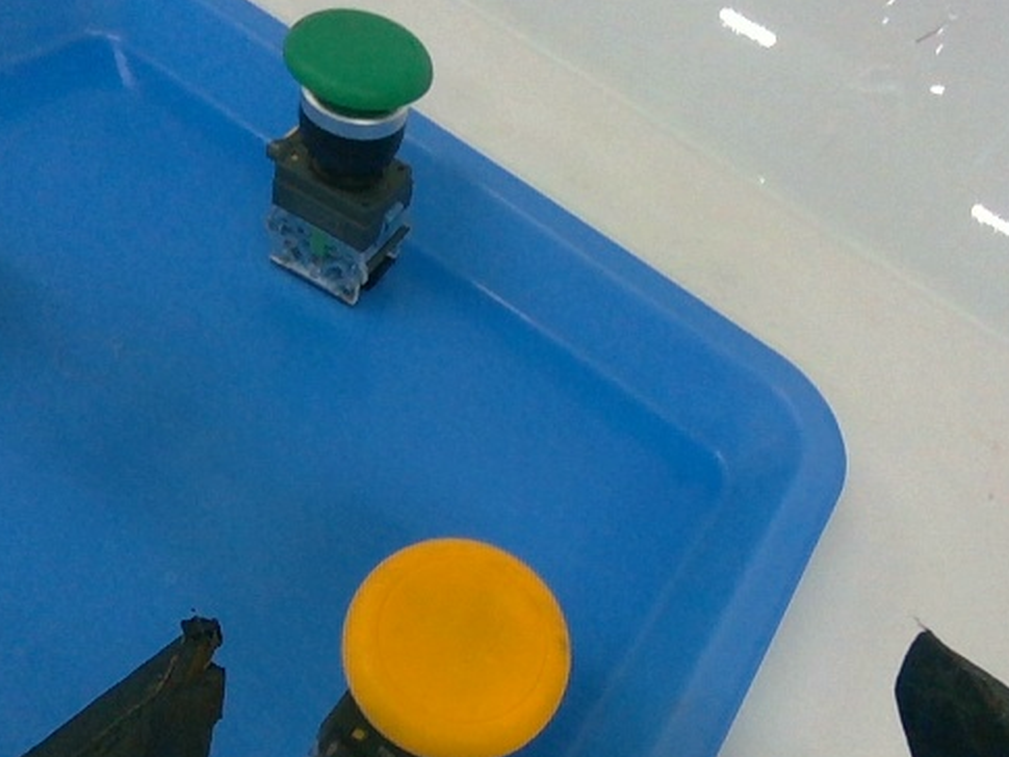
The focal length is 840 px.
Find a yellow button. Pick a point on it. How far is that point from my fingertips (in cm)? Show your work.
Where the fingertips would meet: pixel (556, 663), depth ≈ 10.1 cm
Yellow button: pixel (452, 666), depth ≈ 13.5 cm
Forward = object depth - fingertip depth = 13.5 - 10.1 = 3.4 cm
Right of the fingertips ≈ -1.4 cm
Down from the fingertips ≈ 0.8 cm
Straight-line distance = sqrt(forward^2 + right^2 + down^2) = sqrt(3.4^2 + (-1.4)^2 + 0.8^2) = 3.8 cm
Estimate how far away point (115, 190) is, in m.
0.272
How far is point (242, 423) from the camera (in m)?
0.238
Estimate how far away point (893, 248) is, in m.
0.365
